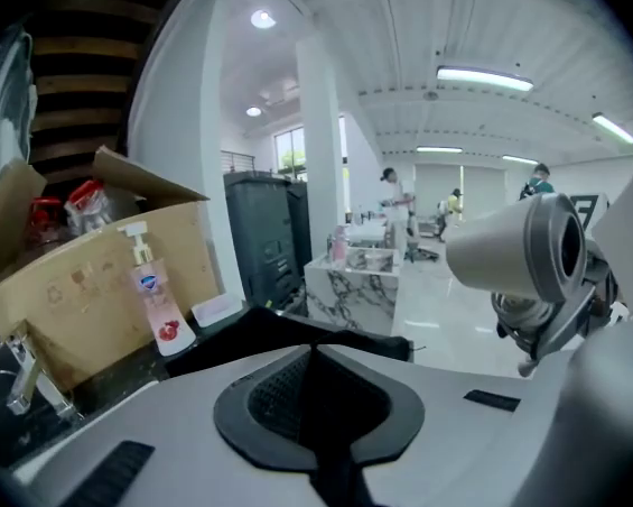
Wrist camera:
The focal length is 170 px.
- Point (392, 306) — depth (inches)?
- I'd say 27.8 in.
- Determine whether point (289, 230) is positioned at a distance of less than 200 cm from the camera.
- Yep.
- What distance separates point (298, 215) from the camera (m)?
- The depth is 1.456 m.
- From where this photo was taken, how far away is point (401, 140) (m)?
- Approximately 3.552 m.
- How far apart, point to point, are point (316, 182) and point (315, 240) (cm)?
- About 45.8 cm apart.
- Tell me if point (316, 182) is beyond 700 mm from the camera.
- Yep.
